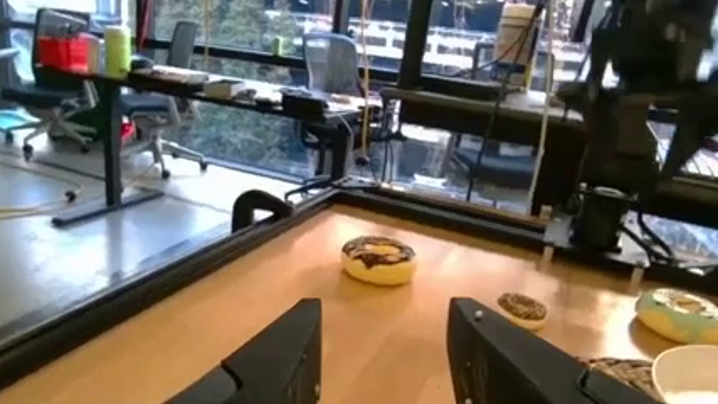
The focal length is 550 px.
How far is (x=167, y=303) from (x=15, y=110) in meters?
4.580

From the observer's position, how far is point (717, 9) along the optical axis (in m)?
0.487

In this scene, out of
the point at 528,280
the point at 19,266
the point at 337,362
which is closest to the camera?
the point at 337,362

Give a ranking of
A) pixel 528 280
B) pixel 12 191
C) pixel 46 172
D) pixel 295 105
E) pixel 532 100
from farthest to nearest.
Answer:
pixel 46 172 > pixel 12 191 > pixel 295 105 > pixel 532 100 > pixel 528 280

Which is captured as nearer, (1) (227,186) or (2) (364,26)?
(2) (364,26)

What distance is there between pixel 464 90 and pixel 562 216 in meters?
0.419

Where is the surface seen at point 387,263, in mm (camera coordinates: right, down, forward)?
(29, 64, 567)

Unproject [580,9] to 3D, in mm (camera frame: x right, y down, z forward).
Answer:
(426, -370, 1092)

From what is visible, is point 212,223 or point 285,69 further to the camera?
point 285,69

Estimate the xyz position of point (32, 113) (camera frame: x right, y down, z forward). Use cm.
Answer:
(-236.4, -64.1, 382.9)

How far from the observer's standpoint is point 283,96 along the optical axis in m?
2.010

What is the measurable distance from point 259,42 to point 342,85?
25.30 inches

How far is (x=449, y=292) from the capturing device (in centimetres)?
58.5

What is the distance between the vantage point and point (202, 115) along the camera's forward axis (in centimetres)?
365.4

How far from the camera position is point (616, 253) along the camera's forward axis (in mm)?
701

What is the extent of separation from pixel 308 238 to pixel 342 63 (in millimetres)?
2611

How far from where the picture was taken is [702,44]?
488 mm

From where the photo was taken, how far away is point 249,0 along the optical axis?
3362 mm

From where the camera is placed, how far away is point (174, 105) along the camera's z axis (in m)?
3.558

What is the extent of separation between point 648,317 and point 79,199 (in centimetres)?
304.8

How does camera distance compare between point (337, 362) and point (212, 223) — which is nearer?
point (337, 362)

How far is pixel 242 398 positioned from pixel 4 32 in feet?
16.353

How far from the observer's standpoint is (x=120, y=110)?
268.4 centimetres
